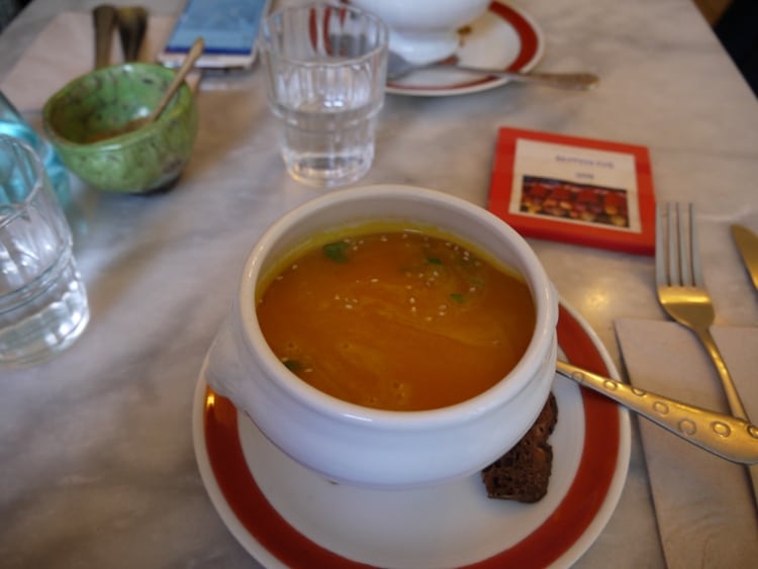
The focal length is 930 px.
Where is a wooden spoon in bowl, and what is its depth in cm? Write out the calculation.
Location: (163, 100)
Edges: (88, 141), (204, 46)
Span in the image = sqrt((204 - 88)^2 + (141 - 46)^2) = 150 px
True span ≈ 8.9 cm
Depth = focal length * true span / span in the image = 930 * 8.9 / 150 = 55.2 cm
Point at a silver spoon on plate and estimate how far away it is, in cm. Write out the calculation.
Location: (523, 77)
Edges: (387, 63), (597, 81)
Span in the image = sqrt((597 - 387)^2 + (81 - 63)^2) = 211 px
True span ≈ 14.4 cm
Depth = focal length * true span / span in the image = 930 * 14.4 / 211 = 63.5 cm
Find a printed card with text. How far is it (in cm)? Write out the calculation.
Location: (575, 189)
Edges: (494, 167), (654, 213)
Span in the image = sqrt((654 - 494)^2 + (213 - 167)^2) = 166 px
True span ≈ 10.1 cm
Depth = focal length * true span / span in the image = 930 * 10.1 / 166 = 56.6 cm
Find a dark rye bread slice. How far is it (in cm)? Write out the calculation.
Location: (525, 462)
Edges: (503, 498), (557, 403)
Span in the image = sqrt((557 - 503)^2 + (498 - 403)^2) = 109 px
True span ≈ 4.7 cm
Depth = focal length * true span / span in the image = 930 * 4.7 / 109 = 40.1 cm
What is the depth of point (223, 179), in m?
0.576
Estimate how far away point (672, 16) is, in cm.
73.8
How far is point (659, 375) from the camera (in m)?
0.468
